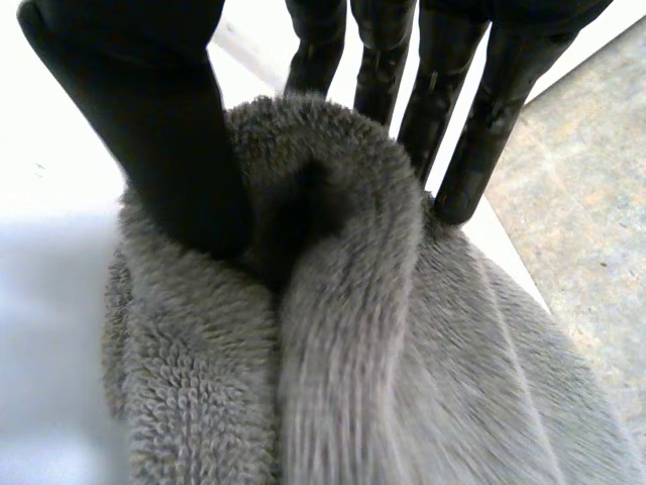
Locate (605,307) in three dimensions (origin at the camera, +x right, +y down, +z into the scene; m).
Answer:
(0.413, 0.099, 0.569)

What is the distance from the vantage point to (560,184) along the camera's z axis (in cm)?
68.5

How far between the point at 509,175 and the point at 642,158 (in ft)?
0.67

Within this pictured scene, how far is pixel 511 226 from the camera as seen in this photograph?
72.3 centimetres

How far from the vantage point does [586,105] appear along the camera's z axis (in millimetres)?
703

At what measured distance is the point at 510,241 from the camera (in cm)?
70.1

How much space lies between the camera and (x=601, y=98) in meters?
0.69

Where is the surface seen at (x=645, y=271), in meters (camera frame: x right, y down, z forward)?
(0.456, 0.045, 0.551)

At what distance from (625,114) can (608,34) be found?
6.36 inches

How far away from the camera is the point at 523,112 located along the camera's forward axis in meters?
0.80

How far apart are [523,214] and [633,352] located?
0.28 metres

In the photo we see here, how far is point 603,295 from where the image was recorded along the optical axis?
1.891 ft

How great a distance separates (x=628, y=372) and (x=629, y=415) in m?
0.05

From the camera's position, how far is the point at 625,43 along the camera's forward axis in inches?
27.28

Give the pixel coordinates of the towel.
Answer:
(343, 332)
